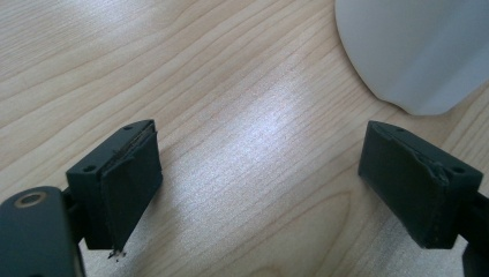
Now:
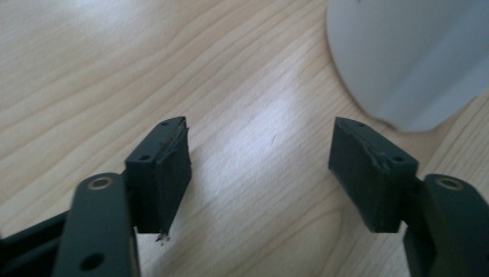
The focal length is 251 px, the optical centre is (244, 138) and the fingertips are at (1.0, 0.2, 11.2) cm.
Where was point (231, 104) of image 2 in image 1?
[231, 86]
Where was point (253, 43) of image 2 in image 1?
[259, 24]
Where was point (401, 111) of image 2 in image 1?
[412, 95]
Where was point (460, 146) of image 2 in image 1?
[475, 132]
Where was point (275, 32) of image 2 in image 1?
[282, 14]
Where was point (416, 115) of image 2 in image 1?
[427, 99]
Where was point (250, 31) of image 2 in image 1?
[257, 13]
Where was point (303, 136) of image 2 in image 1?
[307, 118]
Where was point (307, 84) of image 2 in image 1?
[314, 66]
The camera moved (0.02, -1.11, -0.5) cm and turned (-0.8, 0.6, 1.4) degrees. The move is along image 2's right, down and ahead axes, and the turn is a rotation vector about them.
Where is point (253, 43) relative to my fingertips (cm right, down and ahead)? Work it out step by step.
Same point in image 1: (259, 24)
Lens distortion: small
Corrected for the turn = (259, 24) rotated by (0.8, -0.6, -1.4) degrees = (254, 20)
Disparity in y = 20 - 43 = -23 px
Pixels from centre = 20 - 138 = -118 px
Depth = (focal length × move down - pixels from centre × move ahead) / disparity = (251 × (-1.11) - (-118) × (-0.5)) / (-23) = (-278.61 - 59) / (-23) = -337.61 / (-23) = 14.7 cm
Right of the camera = (x - centre x) × depth / focal length = (253 - 244) × 14.7 / 251 = 0.5 cm
Down from the camera = (y - centre y) × depth / focal length = (43 - 138) × 14.7 / 251 = -5.6 cm
Offset = (right, down, depth) - fingertips = (0.5, -5.6, 14.7) - (1.0, 0.2, 11.2) = (-0.5, -5.8, 3.5) cm
Between the fingers? no
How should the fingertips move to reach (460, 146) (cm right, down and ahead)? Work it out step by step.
Same point in image 1: (475, 132)
Lens distortion: small
Corrected for the turn = (475, 132) rotated by (0.8, -0.6, -1.4) degrees = (470, 123)
Disparity in y = 123 - 146 = -23 px
Pixels from centre = 123 - 138 = -15 px
Depth = (focal length × move down - pixels from centre × move ahead) / disparity = (251 × (-1.11) - (-15) × (-0.5)) / (-23) = (-278.61 - 7.5) / (-23) = -286.11 / (-23) = 12.4 cm
Right of the camera = (x - centre x) × depth / focal length = (460 - 244) × 12.4 / 251 = 10.7 cm
Down from the camera = (y - centre y) × depth / focal length = (146 - 138) × 12.4 / 251 = 0.4 cm
Offset = (right, down, depth) - fingertips = (10.7, 0.4, 12.4) - (1.0, 0.2, 11.2) = (9.7, 0.2, 1.2) cm
Between the fingers? no
